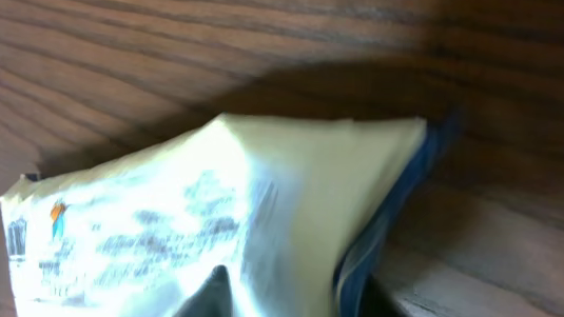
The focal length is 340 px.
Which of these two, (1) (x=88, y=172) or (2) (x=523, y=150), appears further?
(1) (x=88, y=172)

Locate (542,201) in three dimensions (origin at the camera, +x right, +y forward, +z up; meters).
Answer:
(0.065, 0.085, -0.011)

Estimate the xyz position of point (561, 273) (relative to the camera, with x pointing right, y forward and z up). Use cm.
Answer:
(7.3, 9.0, -3.0)

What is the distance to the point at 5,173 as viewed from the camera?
0.206m

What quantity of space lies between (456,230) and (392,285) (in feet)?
0.101

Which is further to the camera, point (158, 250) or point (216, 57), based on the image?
point (158, 250)

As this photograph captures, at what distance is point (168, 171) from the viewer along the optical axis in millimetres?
119

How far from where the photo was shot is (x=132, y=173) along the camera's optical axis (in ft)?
0.417

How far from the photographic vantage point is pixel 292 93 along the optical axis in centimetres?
10.3

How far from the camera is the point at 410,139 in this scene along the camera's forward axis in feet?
0.303

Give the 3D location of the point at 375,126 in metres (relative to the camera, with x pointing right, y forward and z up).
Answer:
(0.026, 0.096, 0.009)

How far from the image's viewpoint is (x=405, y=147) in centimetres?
9.3

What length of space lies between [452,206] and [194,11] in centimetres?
9.6

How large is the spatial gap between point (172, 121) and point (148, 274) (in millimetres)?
63

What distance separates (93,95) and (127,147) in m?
0.026

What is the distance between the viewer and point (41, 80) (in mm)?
154

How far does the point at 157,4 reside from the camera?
0.111 m

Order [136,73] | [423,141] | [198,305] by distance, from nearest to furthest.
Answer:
[198,305]
[423,141]
[136,73]

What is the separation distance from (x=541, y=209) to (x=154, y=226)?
0.399ft

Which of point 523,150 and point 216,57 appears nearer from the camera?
point 523,150

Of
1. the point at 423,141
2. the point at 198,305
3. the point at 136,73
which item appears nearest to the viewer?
the point at 198,305

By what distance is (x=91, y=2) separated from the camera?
12.3cm

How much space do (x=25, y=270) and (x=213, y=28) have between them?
5.93 inches
